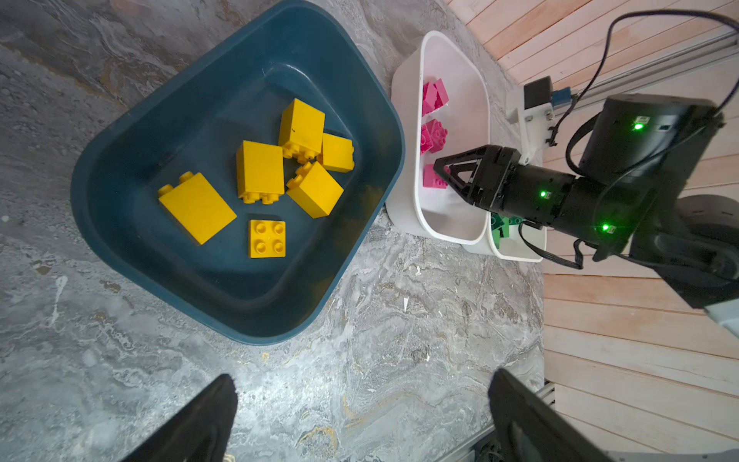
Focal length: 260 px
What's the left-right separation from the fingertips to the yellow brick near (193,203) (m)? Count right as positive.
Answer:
-0.118
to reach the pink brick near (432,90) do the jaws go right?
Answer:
Yes
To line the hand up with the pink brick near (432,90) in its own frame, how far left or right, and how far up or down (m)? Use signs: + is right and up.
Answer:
0.105, 0.098
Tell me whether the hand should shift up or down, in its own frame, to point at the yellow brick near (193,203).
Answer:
up
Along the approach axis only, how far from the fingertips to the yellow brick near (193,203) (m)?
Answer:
0.116
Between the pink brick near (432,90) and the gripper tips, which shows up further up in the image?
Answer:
The pink brick near (432,90)
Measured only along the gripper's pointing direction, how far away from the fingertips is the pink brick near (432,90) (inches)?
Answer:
13.7
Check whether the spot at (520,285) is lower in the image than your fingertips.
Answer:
No
